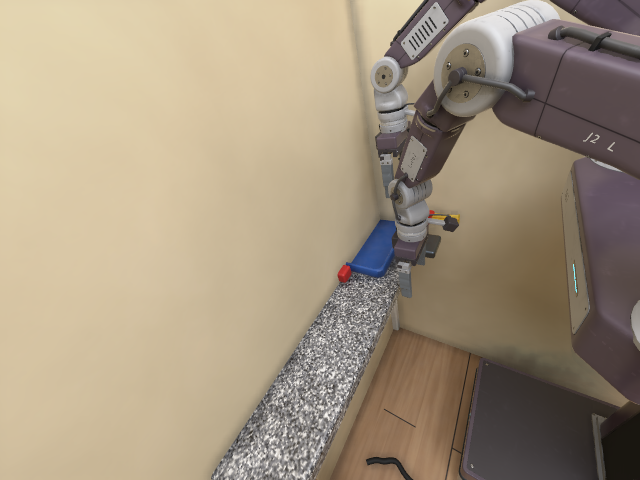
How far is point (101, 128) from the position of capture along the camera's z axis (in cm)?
27.7

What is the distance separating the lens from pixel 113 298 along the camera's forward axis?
1.024 ft

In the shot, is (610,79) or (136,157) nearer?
(610,79)

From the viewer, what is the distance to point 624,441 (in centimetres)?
62.0

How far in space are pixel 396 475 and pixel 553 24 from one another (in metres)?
1.333

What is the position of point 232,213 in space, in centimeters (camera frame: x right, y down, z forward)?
(-15.4, -4.6, 43.3)

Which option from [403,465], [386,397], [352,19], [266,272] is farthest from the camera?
[386,397]

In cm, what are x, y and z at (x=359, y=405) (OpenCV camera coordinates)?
(18.4, 77.3, 115.2)

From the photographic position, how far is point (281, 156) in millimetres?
505

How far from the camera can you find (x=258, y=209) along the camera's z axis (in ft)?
1.569

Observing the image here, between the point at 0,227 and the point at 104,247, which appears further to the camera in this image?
the point at 104,247

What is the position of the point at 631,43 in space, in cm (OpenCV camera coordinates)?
(24.0, -15.1, 19.0)

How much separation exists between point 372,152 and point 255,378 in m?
0.735

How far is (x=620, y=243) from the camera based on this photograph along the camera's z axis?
0.985 feet

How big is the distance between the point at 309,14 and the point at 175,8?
29.9cm

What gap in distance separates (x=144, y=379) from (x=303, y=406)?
33.0 centimetres

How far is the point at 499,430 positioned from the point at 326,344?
2.247 ft

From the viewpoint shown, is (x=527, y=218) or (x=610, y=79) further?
(x=527, y=218)

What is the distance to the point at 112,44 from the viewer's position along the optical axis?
27.4 cm

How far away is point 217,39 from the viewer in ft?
1.196

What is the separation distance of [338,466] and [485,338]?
833mm

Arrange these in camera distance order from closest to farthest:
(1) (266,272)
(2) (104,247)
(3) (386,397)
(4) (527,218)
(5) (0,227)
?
1. (5) (0,227)
2. (2) (104,247)
3. (1) (266,272)
4. (4) (527,218)
5. (3) (386,397)

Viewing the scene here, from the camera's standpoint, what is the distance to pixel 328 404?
0.533 meters
